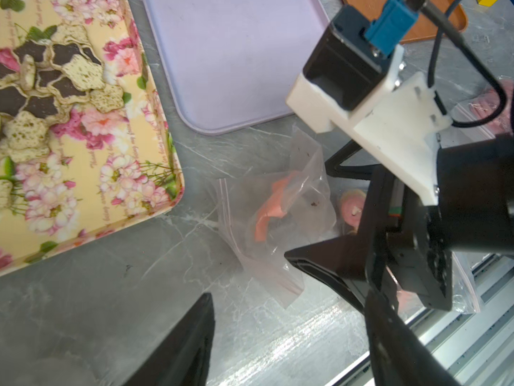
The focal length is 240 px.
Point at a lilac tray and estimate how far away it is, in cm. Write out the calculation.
Location: (238, 19)
Edges: (159, 51), (319, 3)
Size in the image = √((319 - 159)² + (51 - 3)²) = 167 px
Physical size ≈ 22.5 cm
Depth = focal length × physical size / size in the image = 240 × 22.5 / 167 = 32.3 cm
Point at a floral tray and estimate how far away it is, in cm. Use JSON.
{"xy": [107, 180], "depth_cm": 22.1}
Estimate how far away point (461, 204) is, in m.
0.124
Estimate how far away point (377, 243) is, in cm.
12.4
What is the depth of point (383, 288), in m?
0.125
